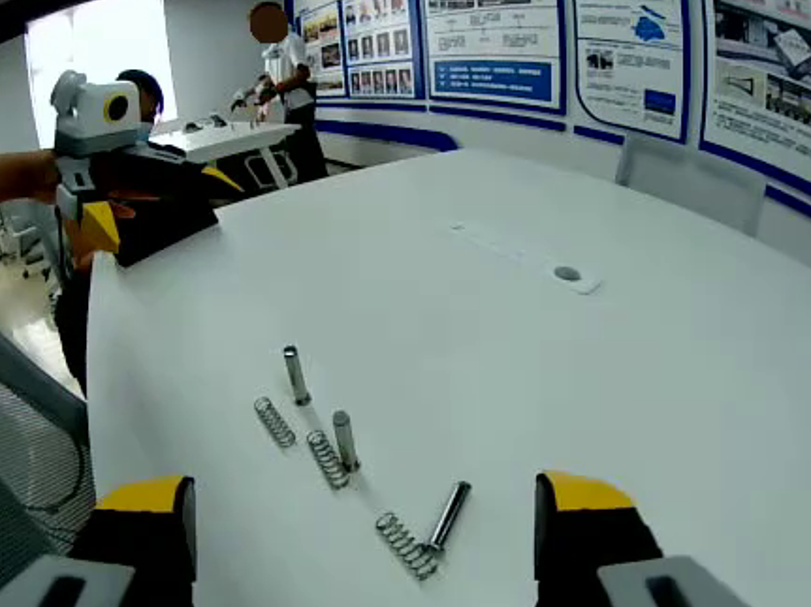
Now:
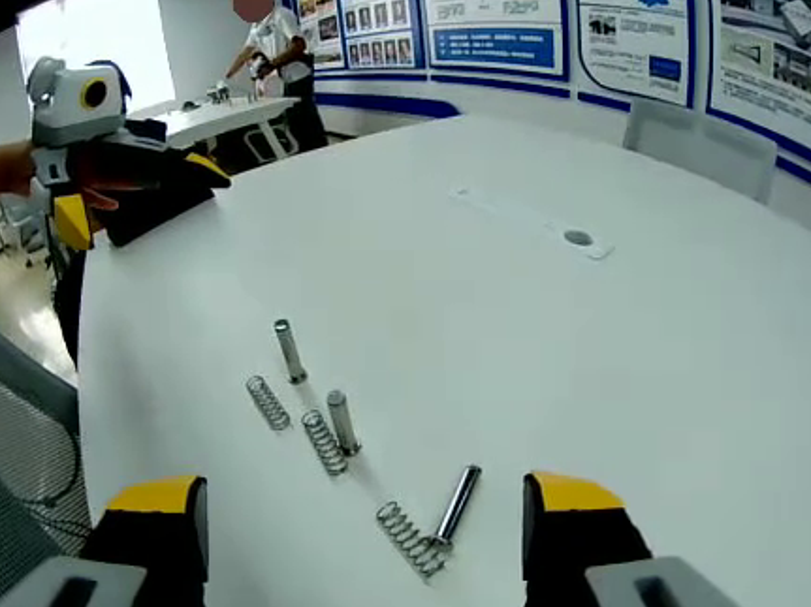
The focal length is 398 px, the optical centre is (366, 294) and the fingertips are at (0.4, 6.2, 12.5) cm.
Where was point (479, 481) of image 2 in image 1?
[469, 496]
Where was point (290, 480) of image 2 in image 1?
[295, 492]
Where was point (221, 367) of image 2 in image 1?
[229, 388]
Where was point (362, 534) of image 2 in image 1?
[361, 542]
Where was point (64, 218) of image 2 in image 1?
[94, 223]
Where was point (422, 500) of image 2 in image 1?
[414, 513]
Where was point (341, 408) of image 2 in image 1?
[345, 428]
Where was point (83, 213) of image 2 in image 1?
[112, 219]
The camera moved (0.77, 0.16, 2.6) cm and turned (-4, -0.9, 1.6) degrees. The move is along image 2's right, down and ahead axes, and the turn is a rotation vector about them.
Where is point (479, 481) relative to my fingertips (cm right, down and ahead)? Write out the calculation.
In image 1: (469, 496)
Lens distortion: too large to triangulate
Estimated depth ≈ 22.8 cm
Right of the camera ≈ 7.2 cm
Down from the camera ≈ 12.0 cm
Offset = (right, down, depth) − fingertips = (7.2, 12.0, 22.8) − (0.4, 6.2, 12.5) = (6.8, 5.8, 10.3) cm
Between the fingers? no
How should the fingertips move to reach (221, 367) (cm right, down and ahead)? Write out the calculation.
In image 1: (229, 388)
Lens distortion: small
Without the rotation = (229, 388) rotated by (4, 0.9, -1.6) degrees = (240, 362)
Shift in x = 240 − 221 = 19 px
Pixels from centre = 240 − 366 = -126 px
Depth = (focal length × move right − pixels from centre × move ahead) / shift = (398 × 0.77 − (-126) × 2.6) / 19 = (306.46 − (-327.6)) / 19 = 634.06 / 19 = 33.4 cm
Right of the camera ≈ -13.0 cm
Down from the camera ≈ 6.5 cm
Offset = (right, down, depth) − fingertips = (-13.0, 6.5, 33.4) − (0.4, 6.2, 12.5) = (-13.4, 0.3, 20.9) cm
Between the fingers? no
